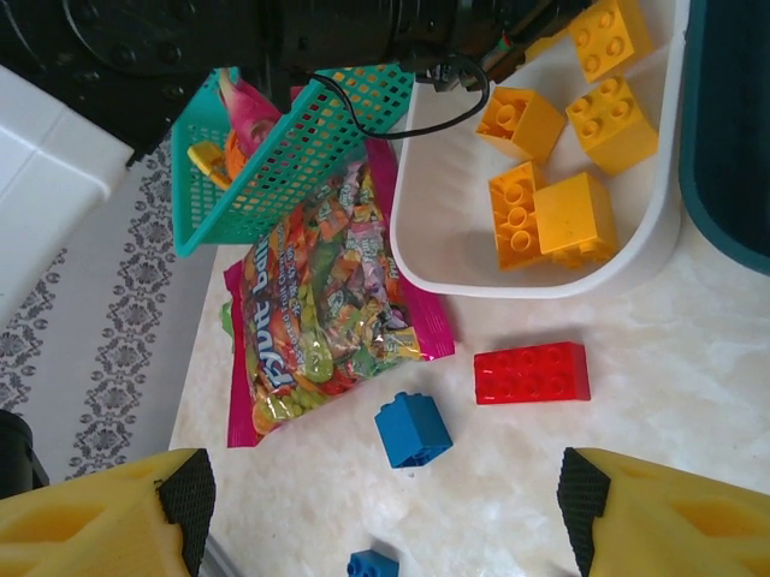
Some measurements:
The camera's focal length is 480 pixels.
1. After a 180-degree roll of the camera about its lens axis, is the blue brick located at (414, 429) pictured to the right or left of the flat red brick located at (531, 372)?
right
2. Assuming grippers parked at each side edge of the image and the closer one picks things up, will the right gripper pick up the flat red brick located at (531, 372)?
yes
